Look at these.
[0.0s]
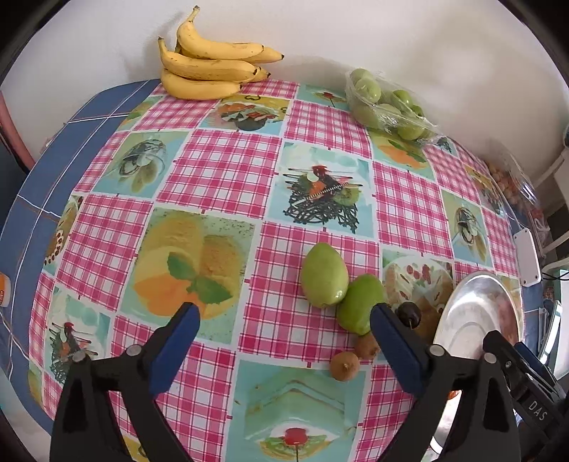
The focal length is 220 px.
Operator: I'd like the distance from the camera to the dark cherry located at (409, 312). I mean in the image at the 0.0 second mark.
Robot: ~0.170 m.
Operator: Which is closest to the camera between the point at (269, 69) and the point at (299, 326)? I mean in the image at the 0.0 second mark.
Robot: The point at (299, 326).
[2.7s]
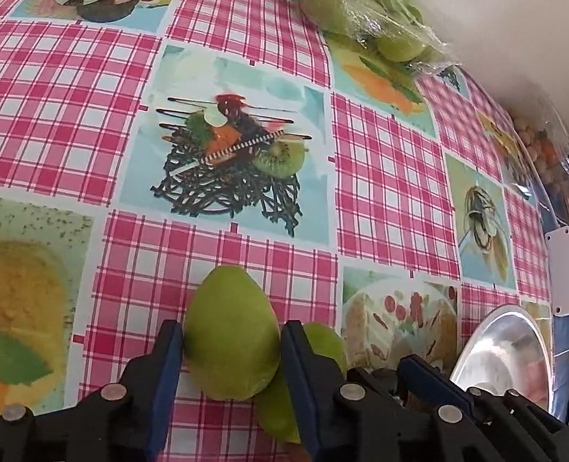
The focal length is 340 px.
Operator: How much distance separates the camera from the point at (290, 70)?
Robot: ~0.224 m.
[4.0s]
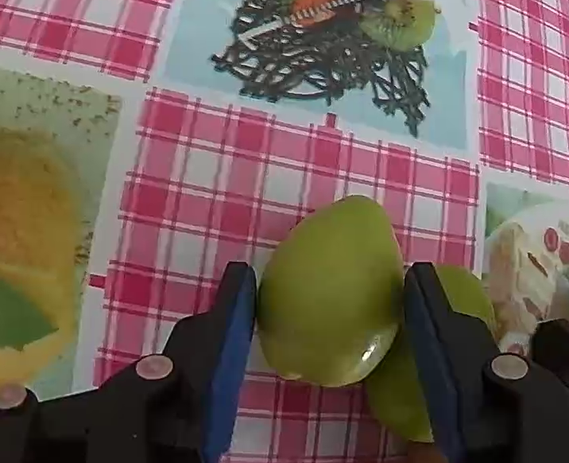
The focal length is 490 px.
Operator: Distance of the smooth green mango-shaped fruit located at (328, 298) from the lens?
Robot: ~0.120 m.
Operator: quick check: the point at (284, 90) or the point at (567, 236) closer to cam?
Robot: The point at (284, 90).
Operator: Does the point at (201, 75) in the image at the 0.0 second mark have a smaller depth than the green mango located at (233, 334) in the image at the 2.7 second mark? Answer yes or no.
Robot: No.
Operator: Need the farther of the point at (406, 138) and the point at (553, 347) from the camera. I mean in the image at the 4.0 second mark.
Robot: The point at (406, 138).
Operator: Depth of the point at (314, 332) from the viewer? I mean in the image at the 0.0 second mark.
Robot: ~0.177 m.
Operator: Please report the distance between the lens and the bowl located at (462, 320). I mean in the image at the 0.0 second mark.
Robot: ~0.191 m.
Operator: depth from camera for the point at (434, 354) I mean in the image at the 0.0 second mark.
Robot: ~0.063 m.
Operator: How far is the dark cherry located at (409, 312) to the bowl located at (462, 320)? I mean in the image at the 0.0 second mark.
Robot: ~0.114 m.
